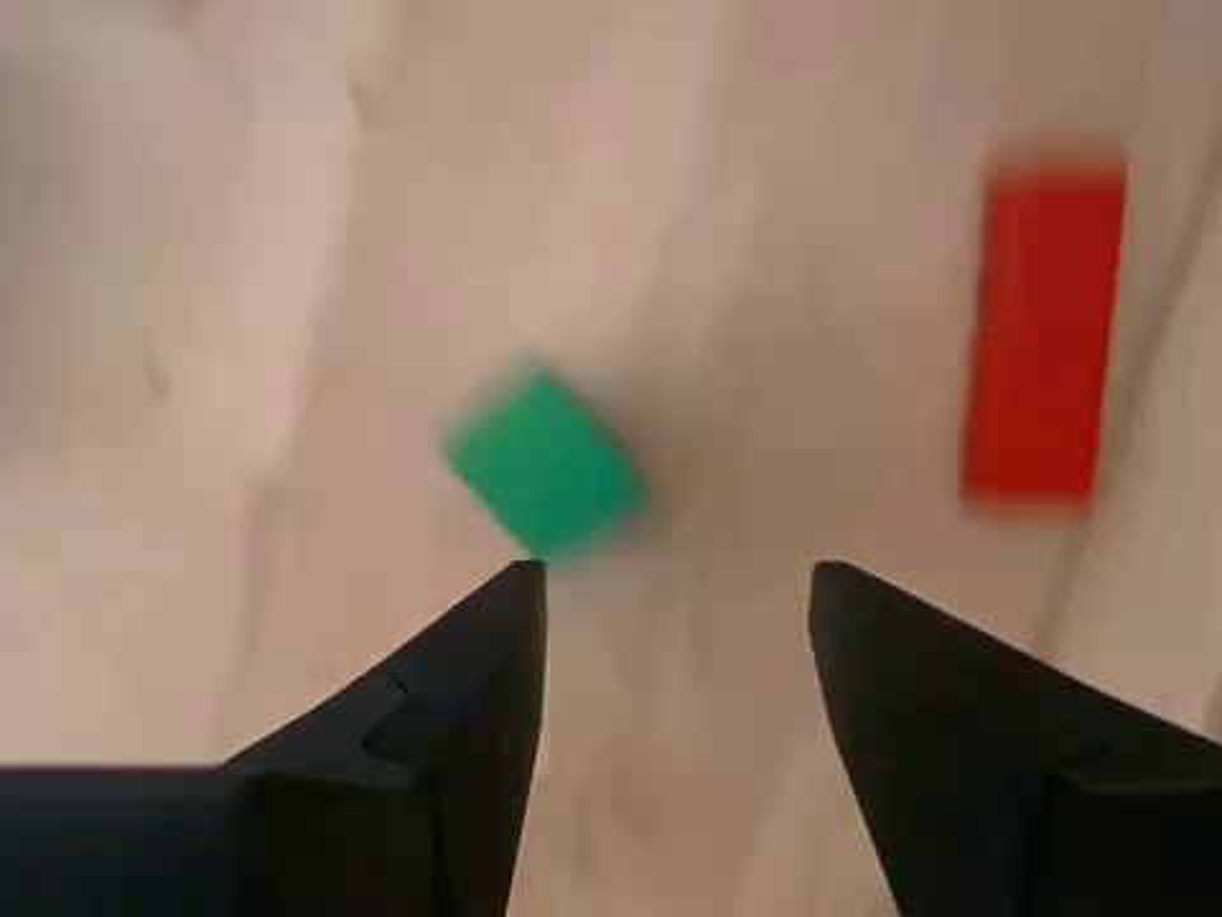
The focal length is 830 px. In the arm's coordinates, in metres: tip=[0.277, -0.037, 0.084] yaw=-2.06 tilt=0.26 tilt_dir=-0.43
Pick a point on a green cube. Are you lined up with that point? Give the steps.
Green cube: pixel (543, 459)
Spot straight below the gripper: (647, 514)
Gap right in the image ≈ -0.023 m
Gap up in the image ≈ 0.015 m
Image right, in the arm's axes = (cos(yaw), sin(yaw)) = (cos(-2.06), sin(-2.06)) = (-0.470, -0.883)
Image up, in the arm's axes = (-sin(yaw), cos(yaw)) = (0.883, -0.470)
Move = gap right × image right + gap up × image up = -0.023 × (-0.470, -0.883) + 0.015 × (0.883, -0.470) = (0.024, 0.013) m
Target = tip + move = (0.277, -0.037) + (0.024, 0.013) = (0.301, -0.024) m
Length of the move = √(0.024² + 0.013²) = 0.027 m
Lined up (within 0.02 m)? 0.027 ≥ 0.02, so no
